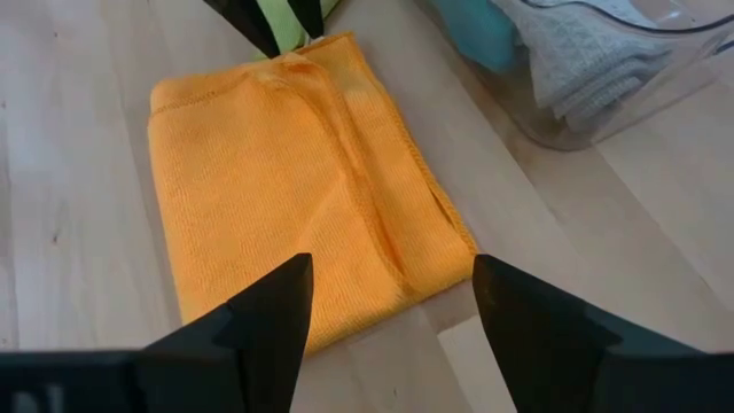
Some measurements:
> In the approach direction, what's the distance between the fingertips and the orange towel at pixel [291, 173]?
Roughly 12.9 centimetres.
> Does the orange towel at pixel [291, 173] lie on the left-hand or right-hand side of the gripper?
My answer: left.
